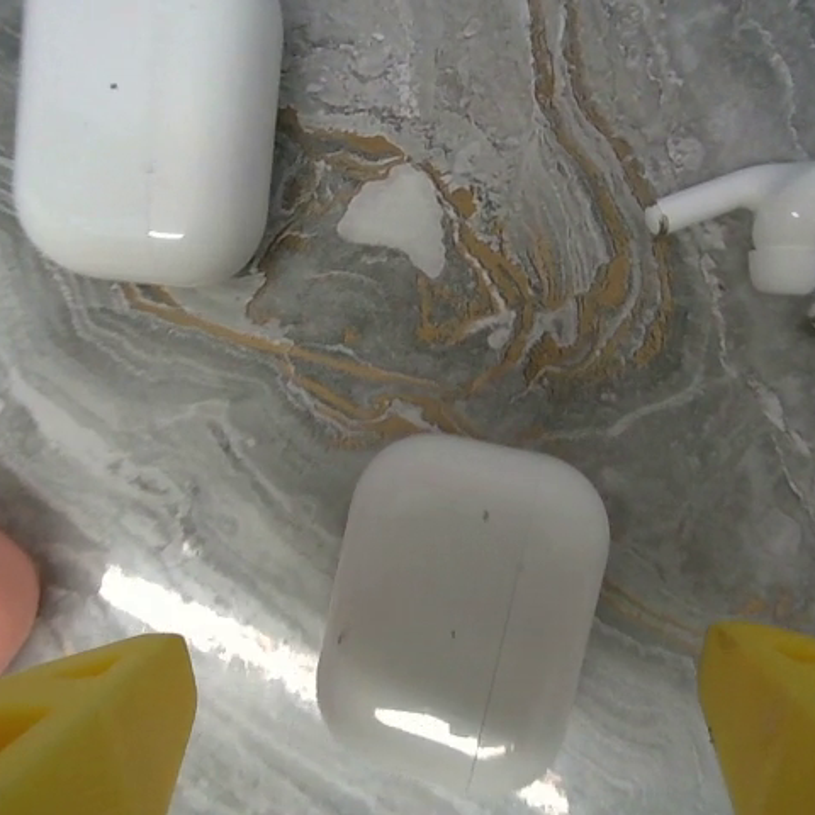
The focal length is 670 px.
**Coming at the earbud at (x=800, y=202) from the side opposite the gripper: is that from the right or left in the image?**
Right.

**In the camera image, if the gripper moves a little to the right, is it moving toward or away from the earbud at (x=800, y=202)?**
Toward.

